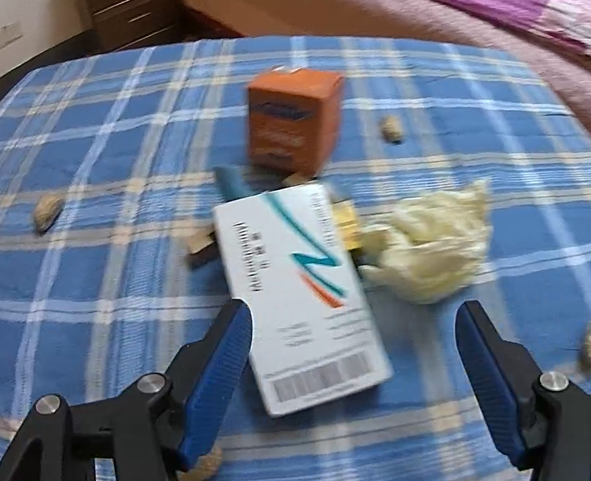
Am I right that the spot at (370, 325) is closer to the camera than the spot at (85, 76), or not?
A. No
B. Yes
B. Yes
Range to the spot at (261, 204)?
A. 0.161 metres
B. 0.288 metres
A. 0.161 metres
the spot at (488, 58) vs the spot at (247, 4), which is further away
A. the spot at (488, 58)
B. the spot at (247, 4)
B. the spot at (247, 4)
The spot at (63, 286): less than 0.1 metres from camera?
A. No
B. Yes
A. No
The spot at (58, 229) is how far from the camera?
A. 0.208 metres
B. 0.314 metres
A. 0.208 metres
How far does the spot at (261, 204) sit from the spot at (247, 4)?
A. 1.162 metres
B. 3.670 metres
C. 2.065 metres
A. 1.162 metres
